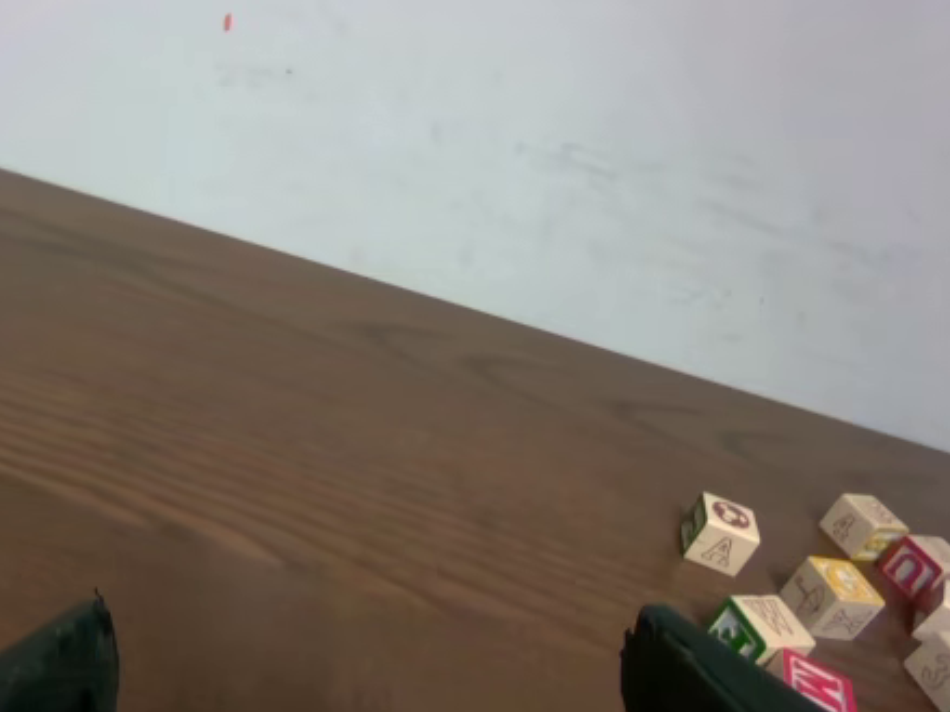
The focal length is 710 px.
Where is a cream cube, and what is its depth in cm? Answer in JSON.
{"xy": [721, 539], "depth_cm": 38.4}
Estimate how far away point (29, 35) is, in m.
0.54
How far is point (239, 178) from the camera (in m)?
0.58
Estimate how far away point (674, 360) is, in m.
0.61
